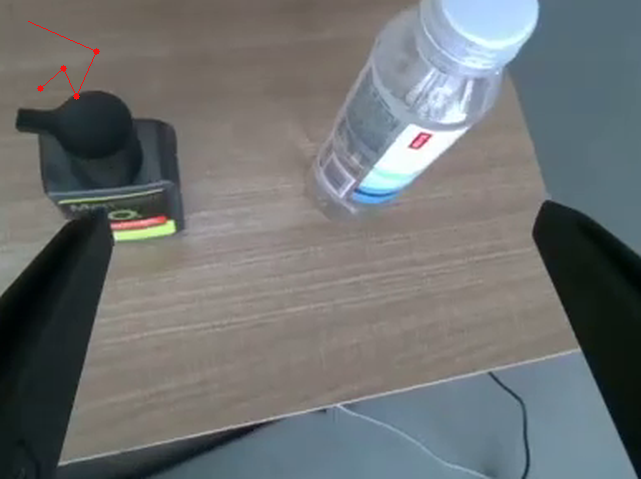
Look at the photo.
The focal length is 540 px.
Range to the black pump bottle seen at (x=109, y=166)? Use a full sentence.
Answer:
Seen from the camera, the black pump bottle seen at (x=109, y=166) lies at a depth of 22.2 centimetres.
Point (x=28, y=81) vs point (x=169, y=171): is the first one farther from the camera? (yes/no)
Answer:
Yes
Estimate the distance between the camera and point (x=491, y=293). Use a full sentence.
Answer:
Measured from the camera, point (x=491, y=293) is 38.6 centimetres away.
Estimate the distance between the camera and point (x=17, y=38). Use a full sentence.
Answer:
Seen from the camera, point (x=17, y=38) lies at a depth of 35.5 centimetres.
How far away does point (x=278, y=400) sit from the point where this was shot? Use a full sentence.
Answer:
The camera sees point (x=278, y=400) at a depth of 34.0 centimetres.
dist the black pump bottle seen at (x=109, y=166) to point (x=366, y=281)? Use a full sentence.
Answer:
The distance separating the black pump bottle seen at (x=109, y=166) and point (x=366, y=281) is roughly 19.9 centimetres.
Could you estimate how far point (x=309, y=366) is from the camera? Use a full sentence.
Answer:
As far as I can tell, point (x=309, y=366) is 34.9 centimetres from the camera.
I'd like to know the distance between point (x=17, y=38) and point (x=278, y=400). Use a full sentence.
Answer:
From point (x=17, y=38) to point (x=278, y=400) it is 30.0 centimetres.
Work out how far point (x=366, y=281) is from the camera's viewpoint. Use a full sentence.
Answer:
The camera sees point (x=366, y=281) at a depth of 37.0 centimetres.
